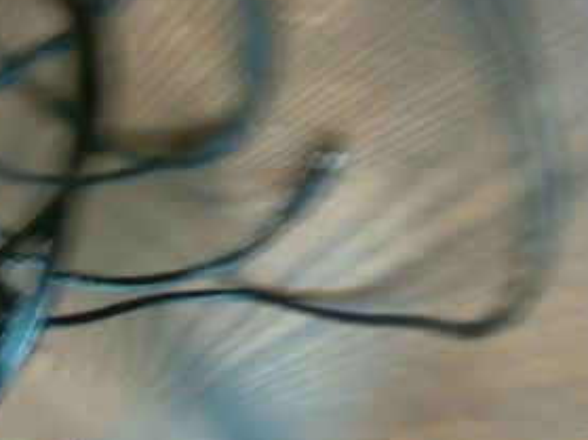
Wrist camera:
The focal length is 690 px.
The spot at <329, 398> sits 32.4 cm from the camera.
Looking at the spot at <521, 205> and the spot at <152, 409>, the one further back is the spot at <152, 409>.
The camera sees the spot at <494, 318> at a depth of 22.2 cm.
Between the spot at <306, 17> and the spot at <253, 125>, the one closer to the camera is the spot at <306, 17>.
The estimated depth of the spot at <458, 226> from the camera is 19.7 cm.
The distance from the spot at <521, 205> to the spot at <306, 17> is 7.4 cm.
